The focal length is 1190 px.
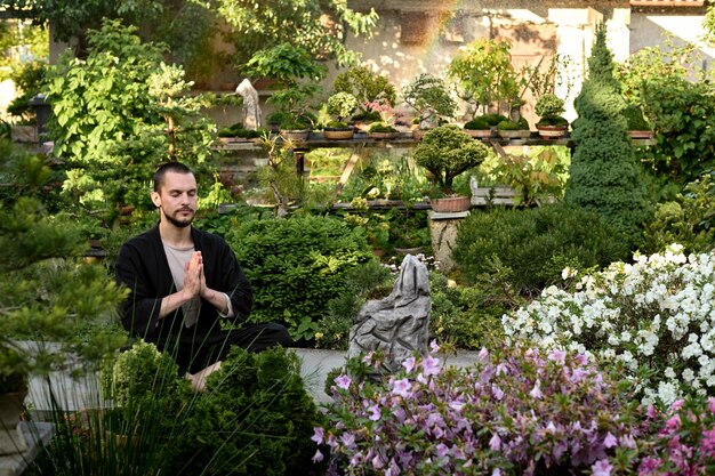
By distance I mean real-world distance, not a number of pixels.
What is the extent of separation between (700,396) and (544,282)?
4.72m

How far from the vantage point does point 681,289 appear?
6.30 m

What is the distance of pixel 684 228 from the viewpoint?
10.6 metres

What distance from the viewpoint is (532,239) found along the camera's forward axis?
10.0 metres

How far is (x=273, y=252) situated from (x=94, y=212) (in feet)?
8.68

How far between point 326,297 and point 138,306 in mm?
3180

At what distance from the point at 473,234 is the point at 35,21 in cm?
1208

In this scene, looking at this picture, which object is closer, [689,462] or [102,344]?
[102,344]

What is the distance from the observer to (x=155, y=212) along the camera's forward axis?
37.0 feet

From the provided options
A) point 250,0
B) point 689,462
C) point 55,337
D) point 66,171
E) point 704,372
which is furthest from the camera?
point 250,0

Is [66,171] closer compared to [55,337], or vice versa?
[55,337]

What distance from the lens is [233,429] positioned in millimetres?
5156

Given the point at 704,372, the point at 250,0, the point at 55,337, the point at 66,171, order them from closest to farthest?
the point at 55,337, the point at 704,372, the point at 66,171, the point at 250,0

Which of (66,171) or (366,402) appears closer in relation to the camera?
(366,402)

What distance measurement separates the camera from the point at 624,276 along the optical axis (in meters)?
6.50

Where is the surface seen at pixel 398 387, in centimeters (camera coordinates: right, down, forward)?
(16, 59, 473)

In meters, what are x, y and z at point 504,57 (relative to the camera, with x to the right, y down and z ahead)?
(1.58, -1.95, 12.83)

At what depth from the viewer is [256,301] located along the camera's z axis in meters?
9.09

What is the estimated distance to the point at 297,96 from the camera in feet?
39.7

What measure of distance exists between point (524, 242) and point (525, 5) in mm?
11558

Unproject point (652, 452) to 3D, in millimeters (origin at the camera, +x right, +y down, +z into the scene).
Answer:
(1095, 796, 4414)

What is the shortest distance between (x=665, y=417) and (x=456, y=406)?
0.81 meters

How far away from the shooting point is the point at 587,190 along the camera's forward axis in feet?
36.7
